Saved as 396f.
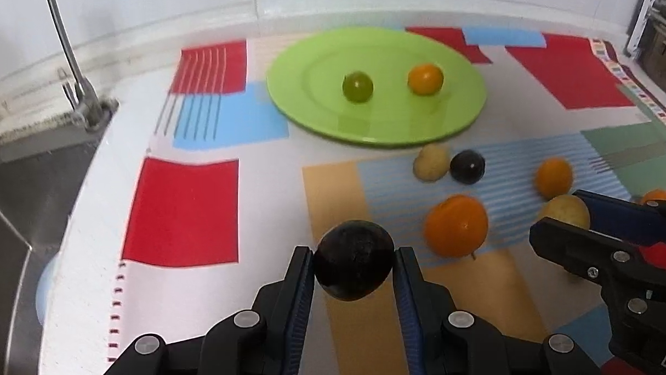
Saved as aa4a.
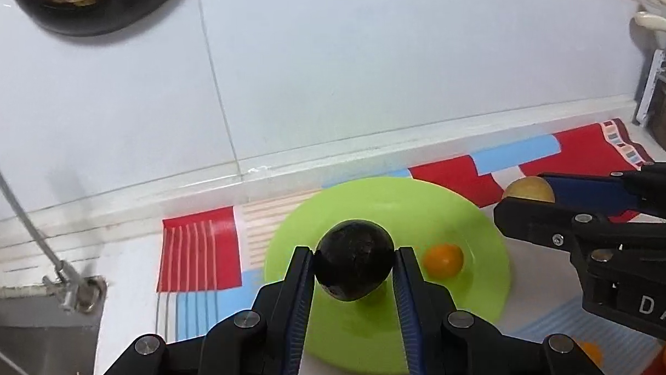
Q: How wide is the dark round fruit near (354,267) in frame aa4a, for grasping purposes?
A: About 0.030 m, judging by the image.
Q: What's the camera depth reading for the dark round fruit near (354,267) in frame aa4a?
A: Around 0.108 m.
